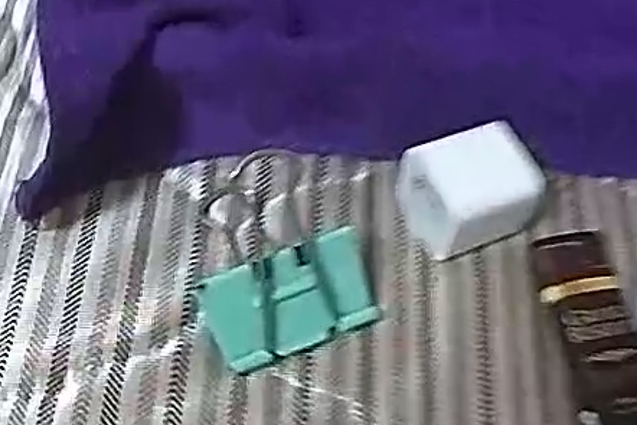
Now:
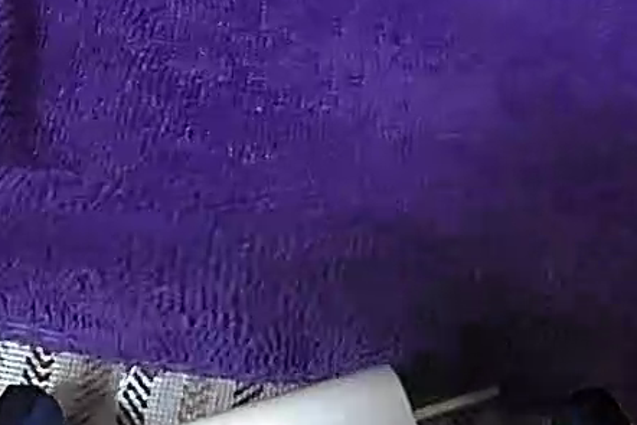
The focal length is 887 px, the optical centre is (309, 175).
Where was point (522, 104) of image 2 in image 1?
[525, 38]
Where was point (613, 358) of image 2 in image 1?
[587, 108]
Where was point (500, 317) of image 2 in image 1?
[538, 86]
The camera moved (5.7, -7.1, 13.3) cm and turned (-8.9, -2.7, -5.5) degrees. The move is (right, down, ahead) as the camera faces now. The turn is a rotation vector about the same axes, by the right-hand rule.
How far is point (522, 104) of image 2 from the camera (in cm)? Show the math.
Same point in image 1: (525, 38)
Lens distortion: too large to triangulate
Depth by eye ≈ 14.5 cm
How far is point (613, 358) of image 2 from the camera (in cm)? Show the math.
Same point in image 1: (587, 108)
Lens distortion: too large to triangulate
Depth by eye ≈ 10.3 cm
